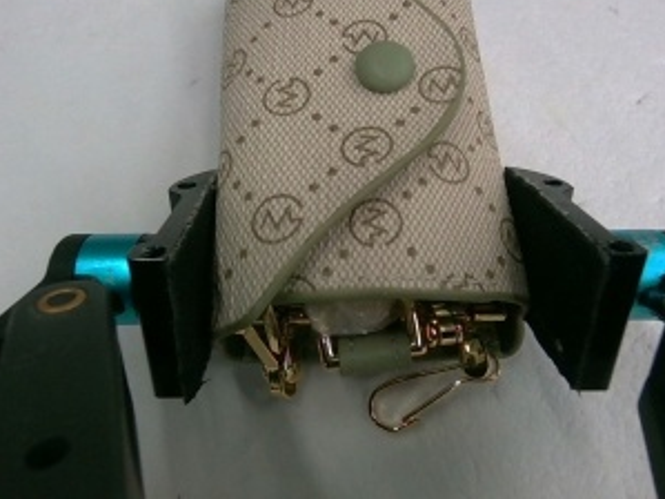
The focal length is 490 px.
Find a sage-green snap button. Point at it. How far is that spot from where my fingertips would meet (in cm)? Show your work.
Where the fingertips would meet: at (364, 259), depth ≈ 11.2 cm
Sage-green snap button: at (383, 59), depth ≈ 8.6 cm
Ahead = object depth - fingertip depth = 8.6 - 11.2 = -2.6 cm
Right of the fingertips ≈ 0.1 cm
Down from the fingertips ≈ -3.7 cm
Distance = √(ahead² + right² + down²) = √((-2.6)² + 0.1² + (-3.7)²) = 4.5 cm
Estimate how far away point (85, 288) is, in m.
0.07
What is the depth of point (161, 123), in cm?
11.8
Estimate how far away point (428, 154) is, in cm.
8.3
